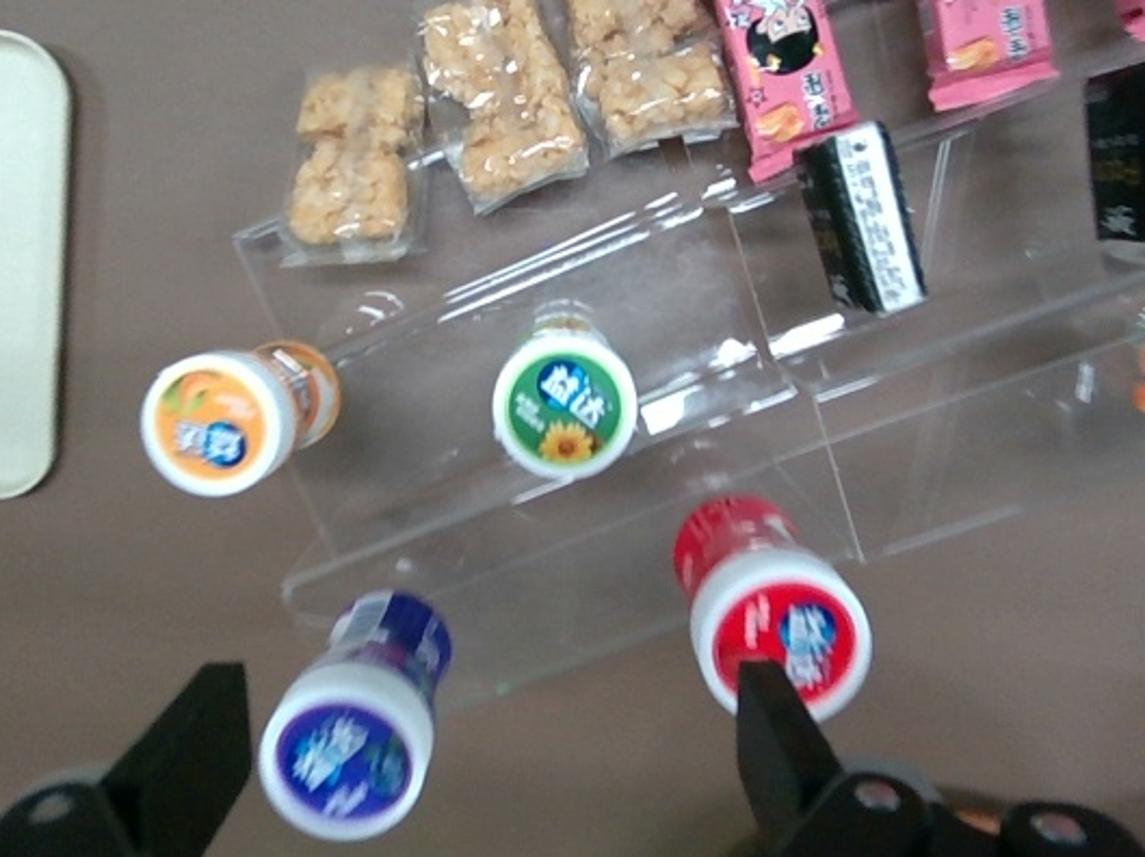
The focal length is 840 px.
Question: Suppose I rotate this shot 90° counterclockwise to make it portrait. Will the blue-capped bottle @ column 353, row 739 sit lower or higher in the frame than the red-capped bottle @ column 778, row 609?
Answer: Lower

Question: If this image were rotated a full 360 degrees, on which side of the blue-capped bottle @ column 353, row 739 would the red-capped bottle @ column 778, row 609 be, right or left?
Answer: Right

